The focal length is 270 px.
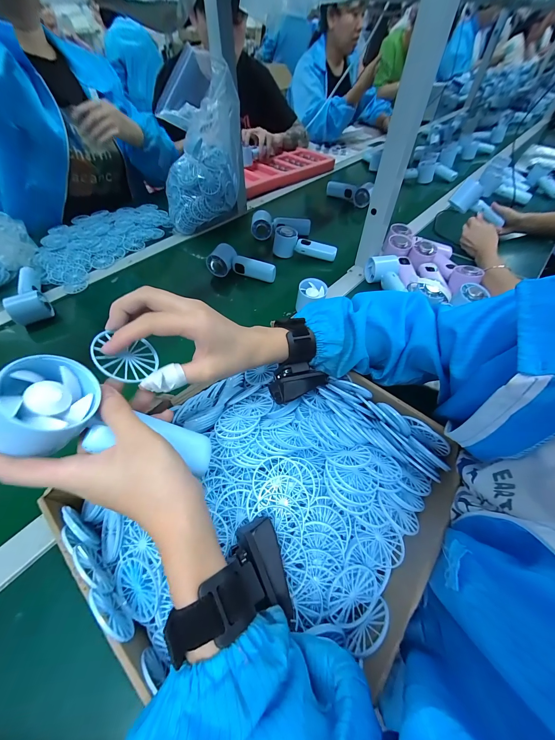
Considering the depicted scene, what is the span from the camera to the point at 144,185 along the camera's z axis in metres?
0.856

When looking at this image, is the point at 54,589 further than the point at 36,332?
No

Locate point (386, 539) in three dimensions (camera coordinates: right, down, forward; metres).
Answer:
(0.106, 0.166, 0.268)

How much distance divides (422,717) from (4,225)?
0.948m

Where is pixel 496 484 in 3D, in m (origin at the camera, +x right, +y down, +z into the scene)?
(0.169, 0.088, 0.211)

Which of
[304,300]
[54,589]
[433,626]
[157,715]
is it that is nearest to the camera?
[157,715]

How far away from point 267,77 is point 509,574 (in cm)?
152.1

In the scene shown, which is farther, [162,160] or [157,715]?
[162,160]

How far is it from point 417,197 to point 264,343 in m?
1.187

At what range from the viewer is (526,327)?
0.195 metres

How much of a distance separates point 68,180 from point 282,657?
3.393ft

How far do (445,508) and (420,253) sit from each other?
52.8 cm

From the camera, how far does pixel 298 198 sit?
1031 millimetres

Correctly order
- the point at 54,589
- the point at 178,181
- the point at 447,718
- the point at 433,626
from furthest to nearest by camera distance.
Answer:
the point at 178,181 > the point at 54,589 > the point at 433,626 > the point at 447,718

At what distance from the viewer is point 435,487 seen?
0.994ft

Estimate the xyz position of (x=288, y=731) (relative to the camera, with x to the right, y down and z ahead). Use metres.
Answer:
(0.006, 0.181, 0.137)

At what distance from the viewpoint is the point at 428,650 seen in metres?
0.217

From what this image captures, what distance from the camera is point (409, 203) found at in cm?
109.7

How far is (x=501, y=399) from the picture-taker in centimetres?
18.6

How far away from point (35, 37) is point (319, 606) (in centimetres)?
118.8

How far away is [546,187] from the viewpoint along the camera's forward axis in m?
0.955

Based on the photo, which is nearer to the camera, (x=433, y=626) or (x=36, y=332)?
(x=433, y=626)

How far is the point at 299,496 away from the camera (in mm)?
275
